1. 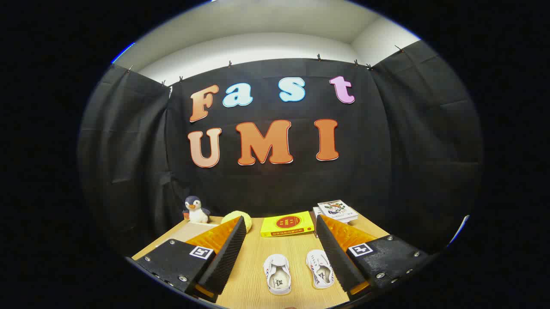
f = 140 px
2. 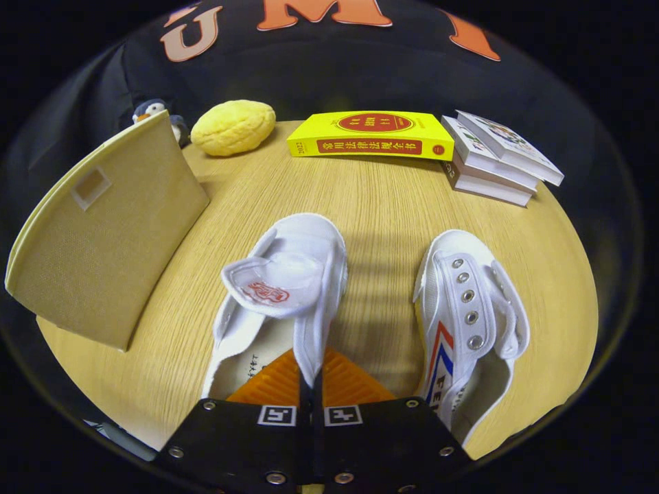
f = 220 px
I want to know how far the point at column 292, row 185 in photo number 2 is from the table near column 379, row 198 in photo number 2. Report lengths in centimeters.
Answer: 11.8
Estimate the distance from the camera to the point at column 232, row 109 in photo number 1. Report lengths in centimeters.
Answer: 87.8
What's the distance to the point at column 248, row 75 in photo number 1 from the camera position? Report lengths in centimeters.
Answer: 87.8
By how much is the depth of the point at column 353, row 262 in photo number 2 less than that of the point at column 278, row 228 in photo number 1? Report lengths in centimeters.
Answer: 38.2
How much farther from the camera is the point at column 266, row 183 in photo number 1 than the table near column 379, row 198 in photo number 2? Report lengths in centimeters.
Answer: 60.1
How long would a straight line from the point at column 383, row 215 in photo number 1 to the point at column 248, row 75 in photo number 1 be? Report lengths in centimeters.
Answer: 168.5
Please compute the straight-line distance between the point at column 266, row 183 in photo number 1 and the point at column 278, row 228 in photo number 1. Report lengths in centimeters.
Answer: 35.8
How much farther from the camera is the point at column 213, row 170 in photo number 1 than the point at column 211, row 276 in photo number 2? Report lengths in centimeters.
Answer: 70.0
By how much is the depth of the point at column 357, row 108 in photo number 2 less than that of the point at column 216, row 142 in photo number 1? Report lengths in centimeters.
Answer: 39.5
